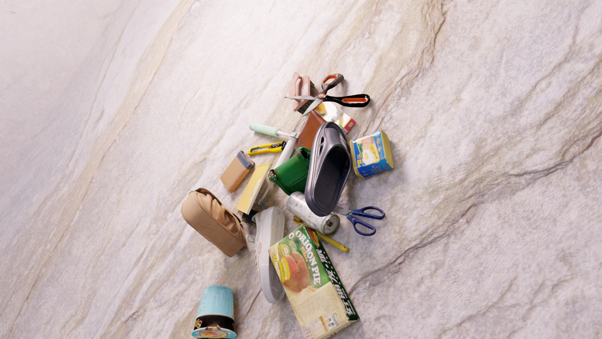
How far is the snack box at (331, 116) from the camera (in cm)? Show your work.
Edge pixels: (319, 104), (351, 129)
Physical size parallel to the image plane ≈ 11.0 cm
Size in pixels = √((351 - 319)² + (129 - 104)²) = 41 px
Focal length ≈ 430 px
Distance from the camera = focal length × physical size / size in pixels = 430 × 11.0 / 41 = 115.4 cm
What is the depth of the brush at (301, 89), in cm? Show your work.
Edge pixels: (302, 75), (302, 113)
Physical size parallel to the image plane ≈ 10.9 cm
Size in pixels = 113 - 75 = 38 px
Distance from the camera = focal length × physical size / size in pixels = 430 × 10.9 / 38 = 123.3 cm
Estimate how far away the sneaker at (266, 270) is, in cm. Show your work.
Edge pixels: (270, 207), (270, 303)
Physical size parallel to the image plane ≈ 24.2 cm
Size in pixels = 303 - 207 = 96 px
Distance from the camera = focal length × physical size / size in pixels = 430 × 24.2 / 96 = 108.4 cm
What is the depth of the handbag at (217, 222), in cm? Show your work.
Edge pixels: (188, 193), (245, 246)
Physical size parallel to the image plane ≈ 21.0 cm
Size in pixels = √((245 - 188)² + (246 - 193)²) = 78 px
Distance from the camera = focal length × physical size / size in pixels = 430 × 21.0 / 78 = 115.8 cm
